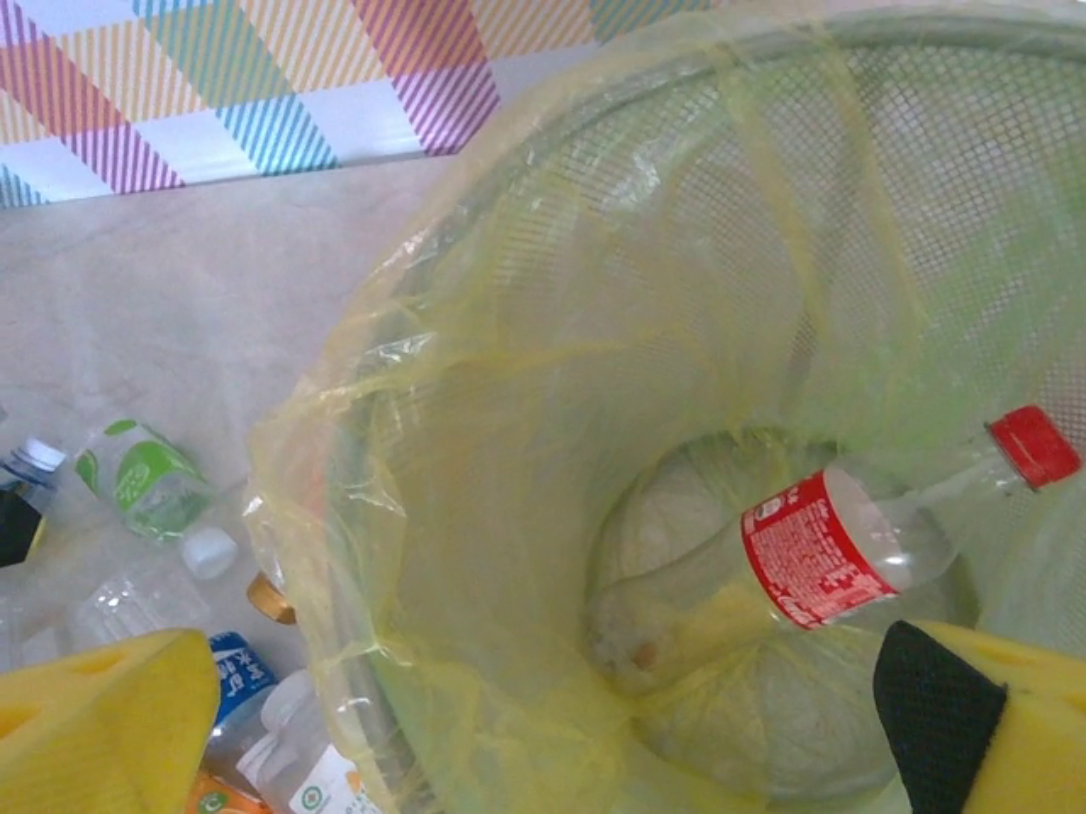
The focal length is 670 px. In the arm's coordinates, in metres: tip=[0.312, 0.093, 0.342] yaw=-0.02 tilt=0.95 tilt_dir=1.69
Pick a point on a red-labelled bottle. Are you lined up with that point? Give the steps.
Red-labelled bottle: at (849, 543)
Going straight down, the gripper lands at: (658, 726)
Offset right in the picture ≈ 0.092 m
Offset up in the picture ≈ 0.066 m
Picture right, in the arm's axes = (cos(yaw), sin(yaw)) = (cos(-0.02), sin(-0.02)) = (1.000, -0.020)
Picture up, in the arm's axes = (-sin(yaw), cos(yaw)) = (0.020, 1.000)
Move = offset right × picture right + offset up × picture up = 0.092 × (1.000, -0.020) + 0.066 × (0.020, 1.000) = (0.093, 0.064) m
Target = tip + move = (0.312, 0.093) + (0.093, 0.064) = (0.405, 0.157) m
Distance to move = √(0.093² + 0.064²) = 0.113 m
Lined up (within 0.02 m)? 0.113 ≥ 0.02, so no
